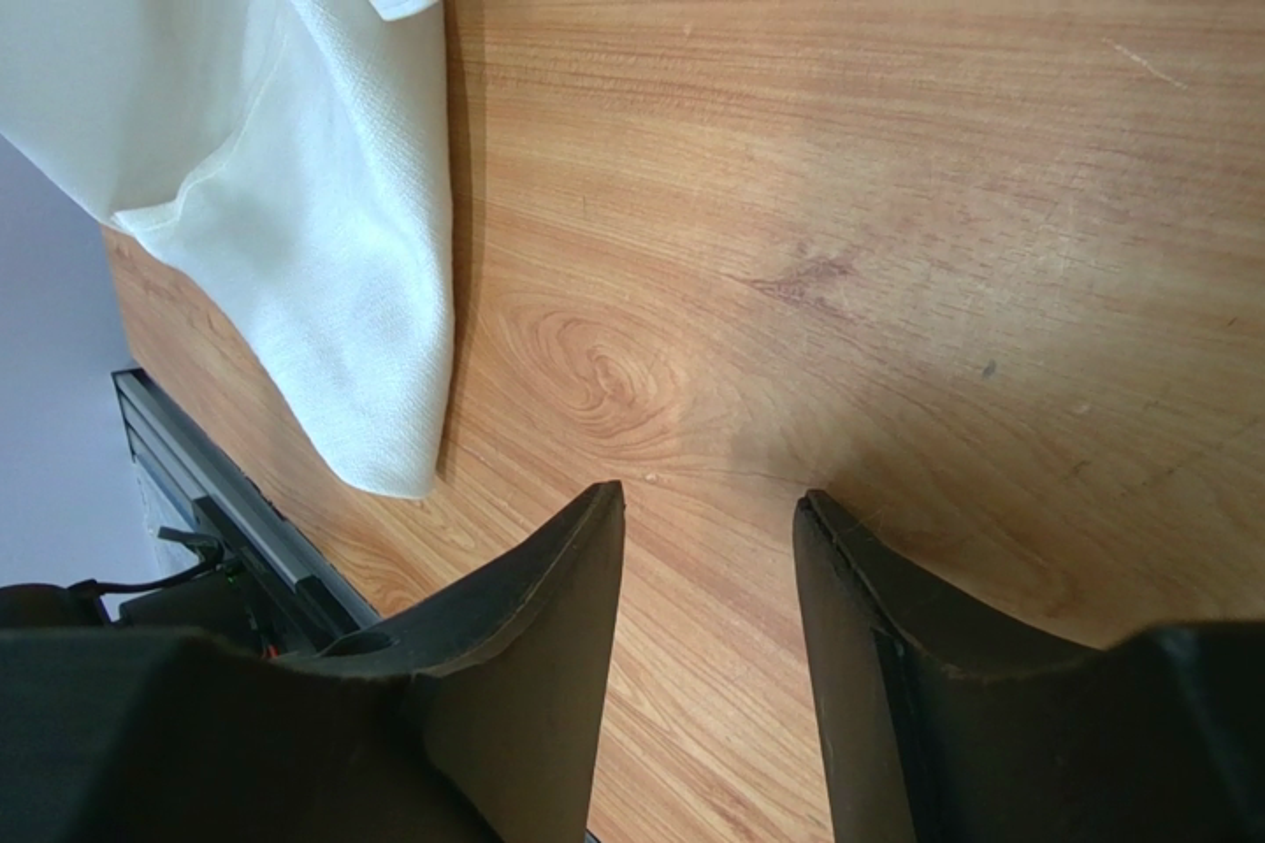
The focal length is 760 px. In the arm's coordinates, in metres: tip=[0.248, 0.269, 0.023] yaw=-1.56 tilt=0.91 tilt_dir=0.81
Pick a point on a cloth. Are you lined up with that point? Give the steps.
Cloth: at (232, 122)
Spot straight below the gripper: (760, 483)
Offset right in the image ≈ -0.250 m
Offset up in the image ≈ 0.085 m
Image right, in the arm's axes = (cos(yaw), sin(yaw)) = (cos(-1.56), sin(-1.56)) = (0.011, -1.000)
Image up, in the arm's axes = (-sin(yaw), cos(yaw)) = (1.000, 0.011)
Move = offset right × image right + offset up × image up = -0.250 × (0.011, -1.000) + 0.085 × (1.000, 0.011) = (0.082, 0.251) m
Goal = tip + move = (0.248, 0.269) + (0.082, 0.251) = (0.330, 0.520) m
Length of the move = √(0.082² + 0.251²) = 0.264 m
Lined up (within 0.02 m)? 0.264 ≥ 0.02, so no
